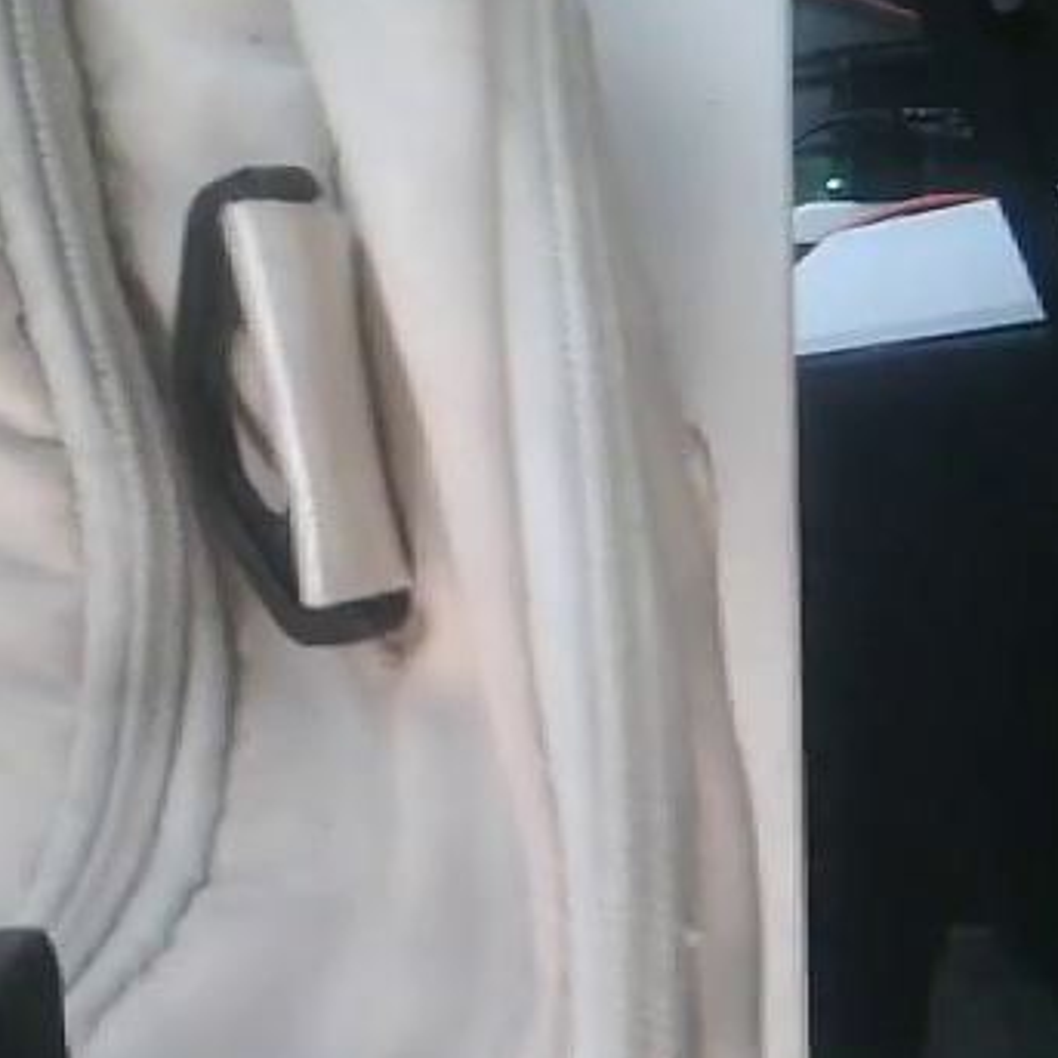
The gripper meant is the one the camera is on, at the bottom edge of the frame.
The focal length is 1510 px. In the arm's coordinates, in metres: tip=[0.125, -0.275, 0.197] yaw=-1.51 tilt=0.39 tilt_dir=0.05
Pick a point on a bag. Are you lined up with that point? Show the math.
Bag: pixel (103, 482)
Where the gripper would land: (496, 984)
Error right in the image ≈ -0.043 m
Error up in the image ≈ 0.050 m
Image right, in the arm's axes = (cos(yaw), sin(yaw)) = (cos(-1.51), sin(-1.51)) = (0.061, -0.998)
Image up, in the arm's axes = (-sin(yaw), cos(yaw)) = (0.998, 0.061)
Move = error right · image right + error up · image up = -0.043 · (0.061, -0.998) + 0.050 · (0.998, 0.061) = (0.047, 0.046) m
Target = tip + move = (0.125, -0.275) + (0.047, 0.046) = (0.172, -0.229) m
Length of the move = √(0.047² + 0.046²) = 0.066 m
Lined up (within 0.02 m)? 0.066 ≥ 0.02, so no
